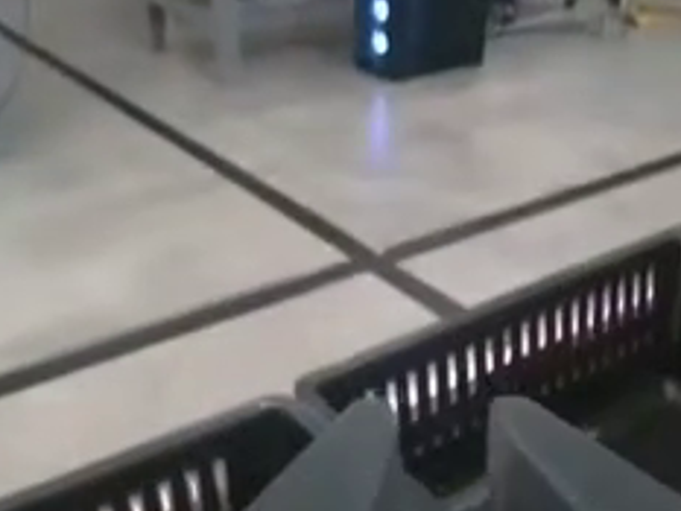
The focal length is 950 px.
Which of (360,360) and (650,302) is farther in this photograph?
(650,302)

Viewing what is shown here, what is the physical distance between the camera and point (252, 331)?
1831 mm

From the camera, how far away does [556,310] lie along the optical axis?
10.86 inches

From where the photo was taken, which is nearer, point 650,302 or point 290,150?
point 650,302

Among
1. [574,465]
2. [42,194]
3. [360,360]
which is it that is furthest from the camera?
[42,194]

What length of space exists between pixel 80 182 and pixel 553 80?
1818 millimetres

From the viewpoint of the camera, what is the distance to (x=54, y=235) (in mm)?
2215

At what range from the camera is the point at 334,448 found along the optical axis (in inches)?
3.54

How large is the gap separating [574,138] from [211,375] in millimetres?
1668

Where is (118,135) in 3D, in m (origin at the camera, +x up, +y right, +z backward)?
(0.354, -0.657, -2.829)

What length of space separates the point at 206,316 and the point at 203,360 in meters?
0.16

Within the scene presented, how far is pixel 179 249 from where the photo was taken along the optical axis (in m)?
2.15

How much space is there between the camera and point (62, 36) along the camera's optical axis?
3876mm

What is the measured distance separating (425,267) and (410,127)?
965mm

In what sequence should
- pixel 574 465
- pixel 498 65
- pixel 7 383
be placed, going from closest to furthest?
pixel 574 465 → pixel 7 383 → pixel 498 65

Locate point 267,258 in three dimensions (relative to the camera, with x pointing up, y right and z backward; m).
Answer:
(-0.007, -0.163, -2.124)

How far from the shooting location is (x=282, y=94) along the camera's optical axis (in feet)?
10.66

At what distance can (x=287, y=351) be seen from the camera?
1767mm

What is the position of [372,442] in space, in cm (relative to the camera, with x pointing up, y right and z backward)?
(-1.8, 0.3, -9.2)

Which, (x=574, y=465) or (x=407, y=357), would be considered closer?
(x=574, y=465)

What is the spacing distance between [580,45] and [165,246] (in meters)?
2.42

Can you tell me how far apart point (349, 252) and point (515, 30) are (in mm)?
2296

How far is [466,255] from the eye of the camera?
7.188 feet
